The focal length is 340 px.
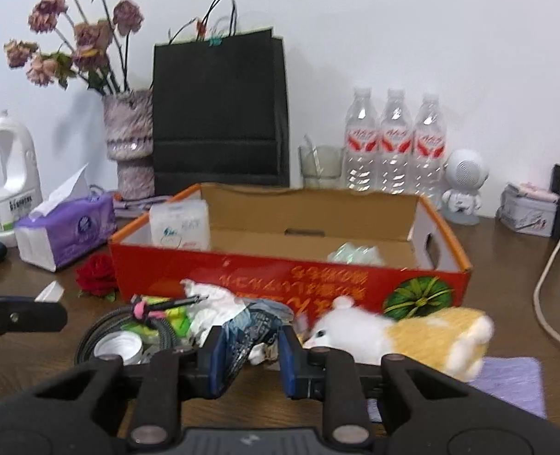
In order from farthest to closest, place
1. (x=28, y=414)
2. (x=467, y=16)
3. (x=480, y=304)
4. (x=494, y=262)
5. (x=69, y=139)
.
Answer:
(x=69, y=139)
(x=467, y=16)
(x=494, y=262)
(x=480, y=304)
(x=28, y=414)

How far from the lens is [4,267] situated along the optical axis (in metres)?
0.399

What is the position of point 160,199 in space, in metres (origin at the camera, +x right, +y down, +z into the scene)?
(-0.229, -0.056, 0.632)

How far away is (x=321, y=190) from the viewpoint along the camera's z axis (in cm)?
47.7

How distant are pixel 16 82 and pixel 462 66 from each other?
1.268 meters

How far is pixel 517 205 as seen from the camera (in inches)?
20.64

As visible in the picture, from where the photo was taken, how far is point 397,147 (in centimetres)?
57.9

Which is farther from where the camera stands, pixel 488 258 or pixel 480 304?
pixel 488 258

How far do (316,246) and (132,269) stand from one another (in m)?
0.251

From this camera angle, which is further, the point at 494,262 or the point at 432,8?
the point at 432,8

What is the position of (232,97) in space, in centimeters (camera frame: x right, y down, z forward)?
(-8.1, -23.2, 57.4)

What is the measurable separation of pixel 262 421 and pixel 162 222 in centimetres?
22.2

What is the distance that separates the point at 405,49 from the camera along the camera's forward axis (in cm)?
56.1

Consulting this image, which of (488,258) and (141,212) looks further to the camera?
(141,212)

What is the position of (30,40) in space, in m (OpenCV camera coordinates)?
(-0.766, -0.620, 0.749)

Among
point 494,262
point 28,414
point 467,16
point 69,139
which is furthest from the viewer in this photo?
point 69,139

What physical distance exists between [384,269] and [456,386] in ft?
0.632

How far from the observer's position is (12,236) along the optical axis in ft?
1.501

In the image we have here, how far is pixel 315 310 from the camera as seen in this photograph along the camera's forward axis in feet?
0.933

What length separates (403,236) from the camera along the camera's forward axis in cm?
47.4

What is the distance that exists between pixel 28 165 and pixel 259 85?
17.12 inches

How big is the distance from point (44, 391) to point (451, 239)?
332 mm

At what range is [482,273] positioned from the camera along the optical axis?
394mm
